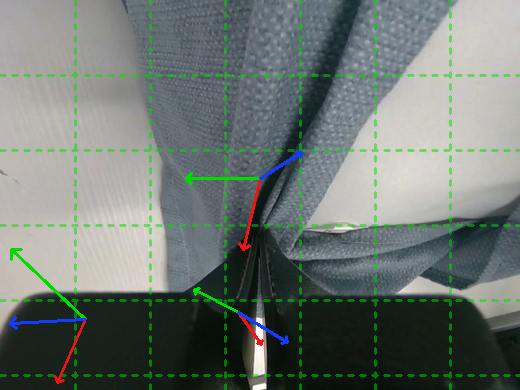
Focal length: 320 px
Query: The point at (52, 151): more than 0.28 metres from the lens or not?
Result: no
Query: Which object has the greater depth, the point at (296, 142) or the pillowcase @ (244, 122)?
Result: The point at (296, 142) is the farther one.
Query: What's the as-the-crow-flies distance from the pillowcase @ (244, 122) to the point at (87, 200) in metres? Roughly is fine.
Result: Roughly 0.19 metres in a straight line.
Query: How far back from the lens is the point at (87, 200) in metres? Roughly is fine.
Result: 0.24 metres, roughly.
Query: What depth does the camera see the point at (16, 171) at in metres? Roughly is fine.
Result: That's 0.22 metres.
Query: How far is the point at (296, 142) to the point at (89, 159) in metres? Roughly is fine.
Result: It's about 0.17 metres.
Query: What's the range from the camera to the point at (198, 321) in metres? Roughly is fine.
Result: Around 0.04 metres.
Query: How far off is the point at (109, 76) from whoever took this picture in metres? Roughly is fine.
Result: Estimated at 0.21 metres.
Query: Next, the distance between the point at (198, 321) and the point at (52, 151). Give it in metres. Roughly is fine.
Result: roughly 0.23 metres
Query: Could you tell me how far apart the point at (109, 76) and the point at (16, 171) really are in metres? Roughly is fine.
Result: Best guess: 0.09 metres.
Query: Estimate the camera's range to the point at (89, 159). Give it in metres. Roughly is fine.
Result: It's 0.23 metres away.
